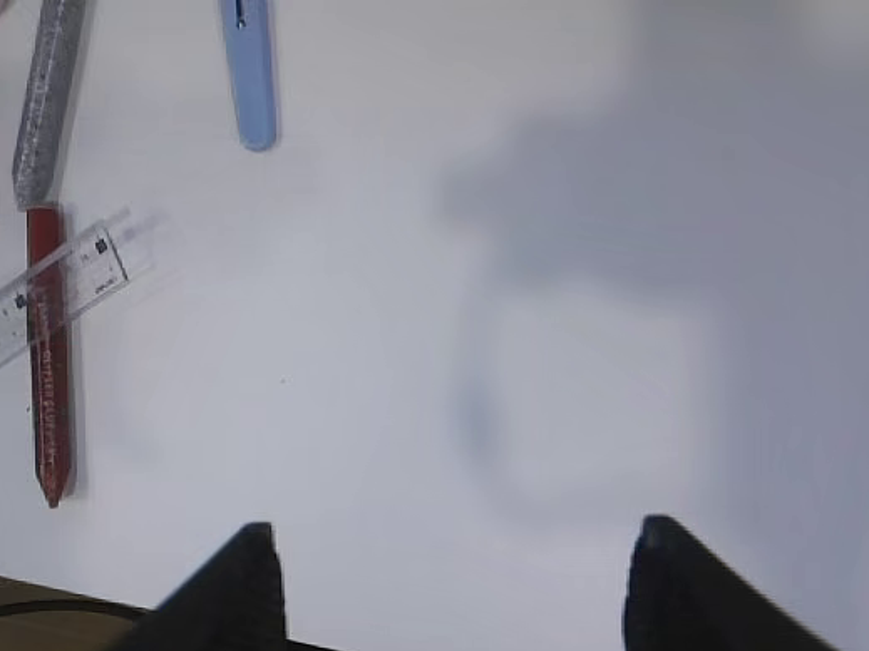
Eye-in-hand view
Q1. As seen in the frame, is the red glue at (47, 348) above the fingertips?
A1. Yes.

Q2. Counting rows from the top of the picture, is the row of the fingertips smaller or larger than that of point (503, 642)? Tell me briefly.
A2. The row number is smaller for the fingertips.

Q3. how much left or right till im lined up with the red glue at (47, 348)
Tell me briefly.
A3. Should be 16.9 cm left.

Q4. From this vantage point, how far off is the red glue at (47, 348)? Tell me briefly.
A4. Maybe 35.8 cm.

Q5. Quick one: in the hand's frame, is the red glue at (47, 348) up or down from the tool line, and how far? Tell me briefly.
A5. Move 6.6 cm down.

